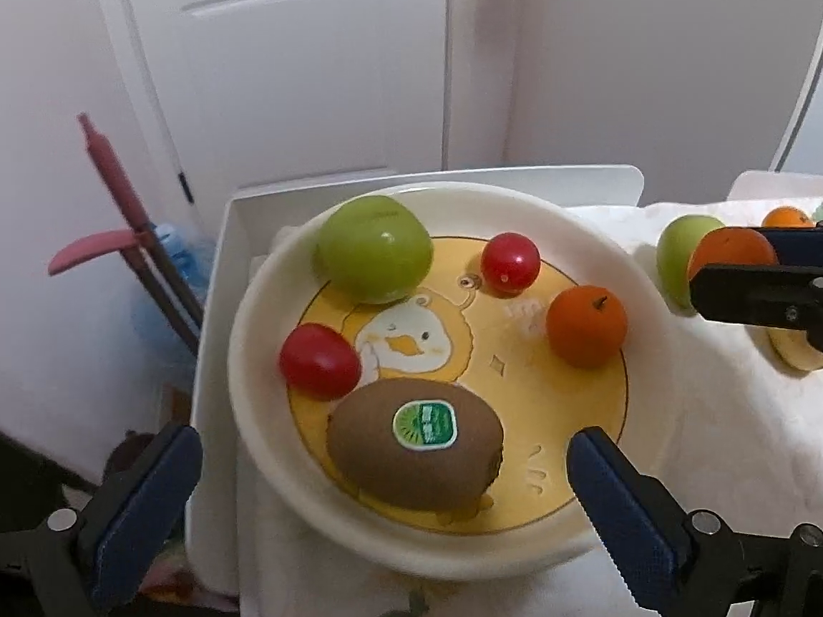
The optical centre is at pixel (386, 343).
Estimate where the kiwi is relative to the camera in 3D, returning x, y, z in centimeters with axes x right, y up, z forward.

(1.0, -4.5, 13.6)

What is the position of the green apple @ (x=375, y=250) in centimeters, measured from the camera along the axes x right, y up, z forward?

(-0.5, 2.3, 18.9)

